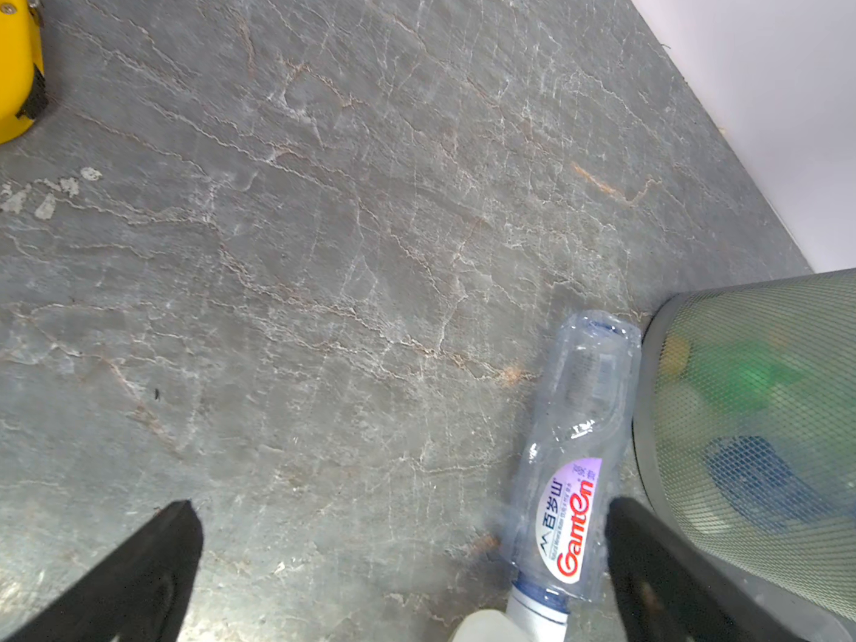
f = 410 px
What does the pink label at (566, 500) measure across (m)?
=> approx. 0.027 metres
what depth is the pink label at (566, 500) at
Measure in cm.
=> approx. 22.9 centimetres
